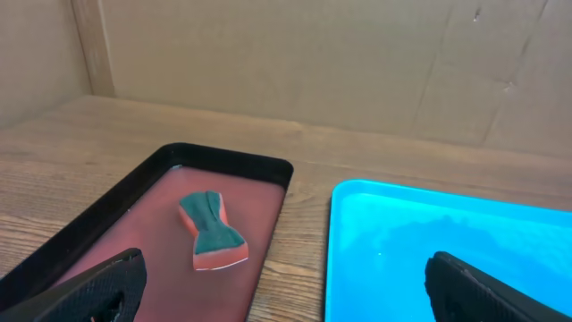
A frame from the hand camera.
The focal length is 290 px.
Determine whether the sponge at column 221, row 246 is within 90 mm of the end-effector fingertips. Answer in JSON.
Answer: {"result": false}
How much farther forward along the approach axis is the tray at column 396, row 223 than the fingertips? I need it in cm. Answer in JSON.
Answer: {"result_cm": 22.0}
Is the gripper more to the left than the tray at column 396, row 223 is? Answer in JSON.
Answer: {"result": true}
